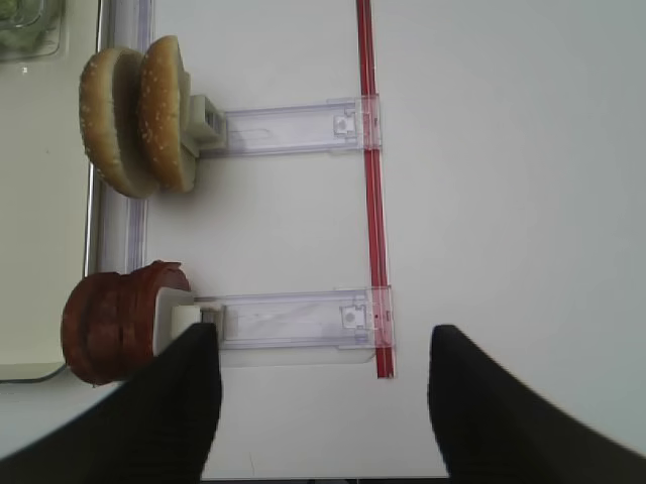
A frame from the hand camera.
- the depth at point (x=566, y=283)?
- 308 millimetres.
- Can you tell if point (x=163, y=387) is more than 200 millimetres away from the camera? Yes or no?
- No.
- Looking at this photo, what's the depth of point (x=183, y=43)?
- 365 millimetres.
